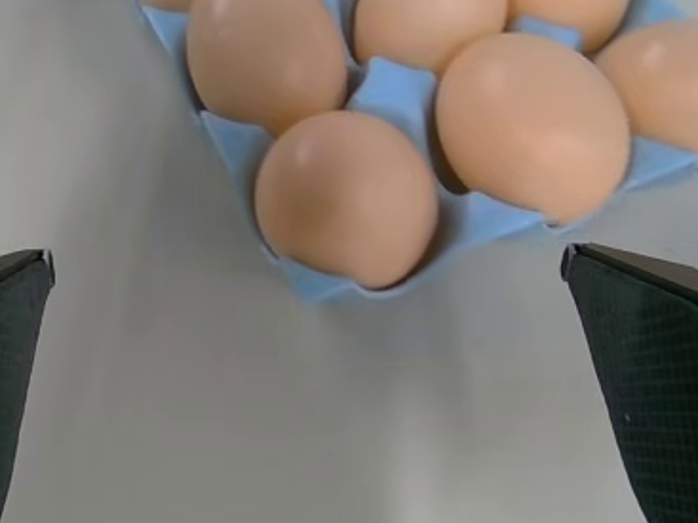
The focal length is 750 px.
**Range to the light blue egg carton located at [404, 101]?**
18.3 centimeters

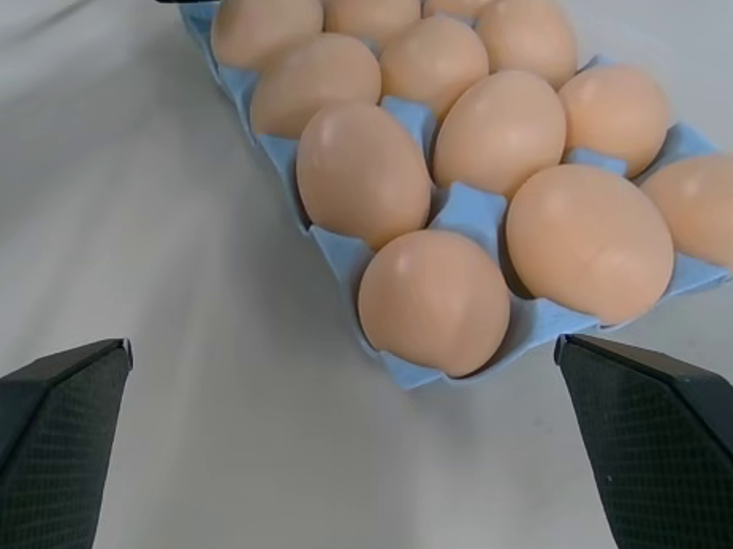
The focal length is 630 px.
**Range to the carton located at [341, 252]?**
17.8 centimeters

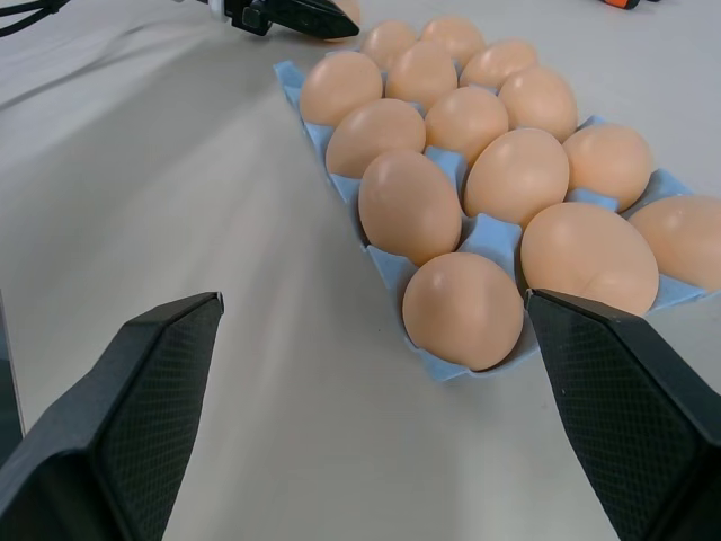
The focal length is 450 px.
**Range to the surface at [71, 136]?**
28.6 centimeters

